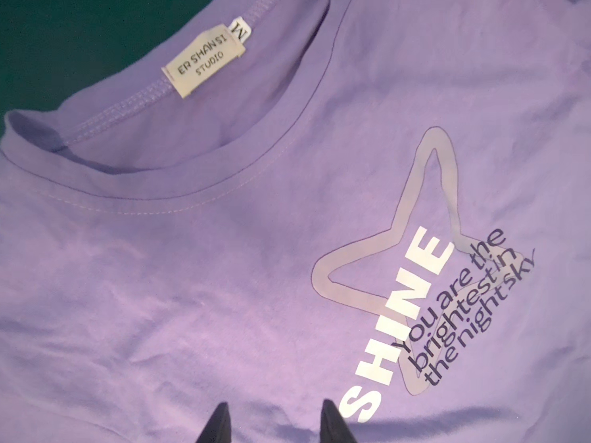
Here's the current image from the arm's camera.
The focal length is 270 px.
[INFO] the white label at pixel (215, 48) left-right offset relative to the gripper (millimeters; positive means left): +29
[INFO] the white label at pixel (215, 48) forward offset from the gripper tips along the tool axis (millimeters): 106
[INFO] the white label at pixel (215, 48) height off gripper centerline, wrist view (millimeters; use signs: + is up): +115
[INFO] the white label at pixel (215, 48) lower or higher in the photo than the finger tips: higher
